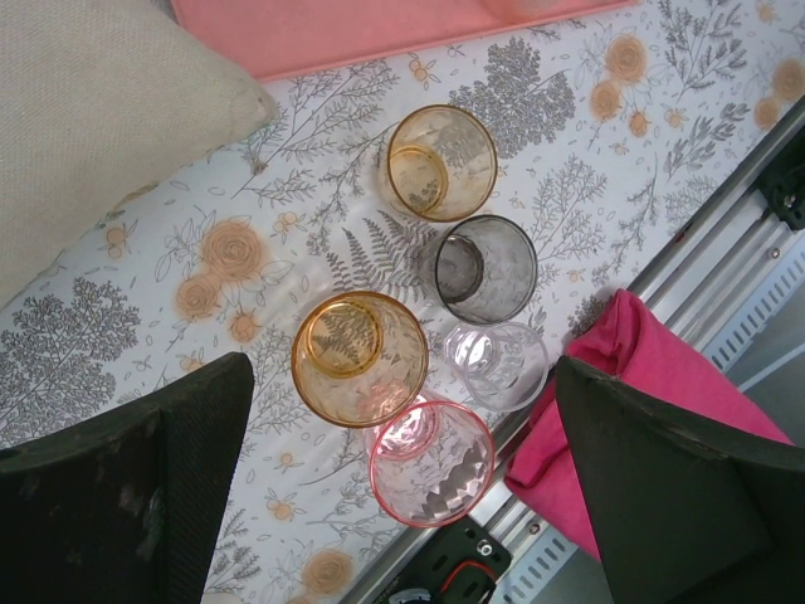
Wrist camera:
* **the magenta cloth at pixel <627, 342> horizontal side vs hand:** right
* **closer object to fingertips the tray at pixel <278, 38> vs the cream pillow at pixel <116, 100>:** cream pillow
* **axial distance tip to the magenta cloth at pixel <627, 342> (cm):** 15.1
